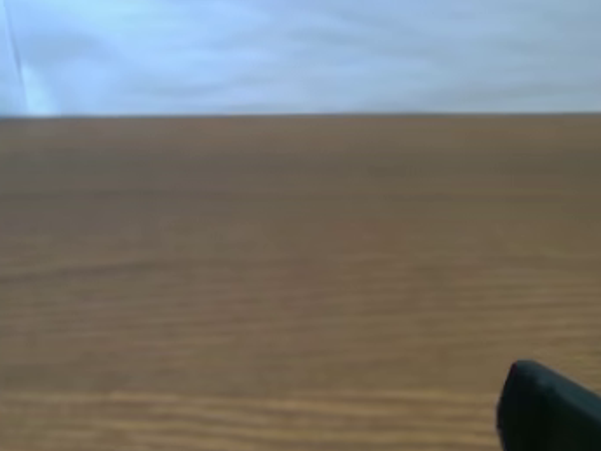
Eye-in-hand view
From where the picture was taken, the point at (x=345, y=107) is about 64 centimetres away.
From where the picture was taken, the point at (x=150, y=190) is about 49 centimetres away.
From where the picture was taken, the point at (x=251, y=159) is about 54 centimetres away.
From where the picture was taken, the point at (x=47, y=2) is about 54 centimetres away.
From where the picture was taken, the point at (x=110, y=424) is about 29 centimetres away.
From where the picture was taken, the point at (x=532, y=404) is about 9 centimetres away.
